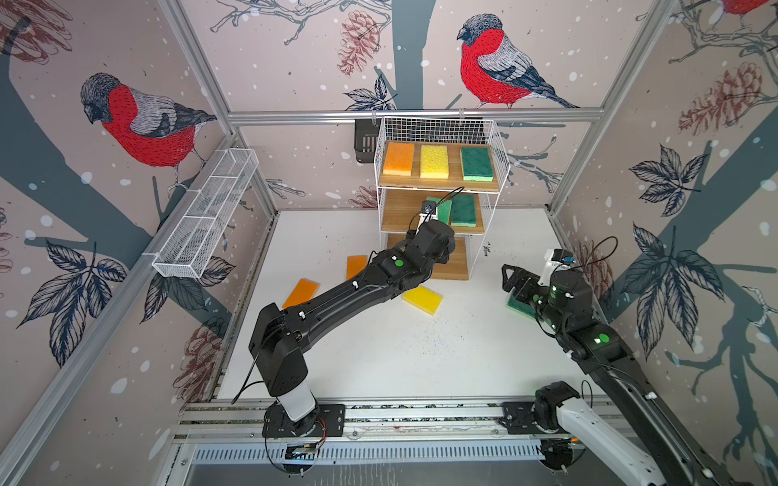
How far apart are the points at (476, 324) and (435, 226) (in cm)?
48.7
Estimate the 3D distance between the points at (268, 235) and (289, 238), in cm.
13.5
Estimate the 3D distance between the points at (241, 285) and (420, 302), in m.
0.65
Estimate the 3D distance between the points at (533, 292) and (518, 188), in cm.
67.2
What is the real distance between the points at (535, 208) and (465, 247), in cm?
40.5
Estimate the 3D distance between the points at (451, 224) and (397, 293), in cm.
34.6
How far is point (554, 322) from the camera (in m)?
0.57
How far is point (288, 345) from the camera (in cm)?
41.9
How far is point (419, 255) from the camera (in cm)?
56.5
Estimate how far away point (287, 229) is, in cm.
117.8
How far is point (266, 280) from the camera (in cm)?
101.2
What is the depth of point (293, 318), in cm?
44.7
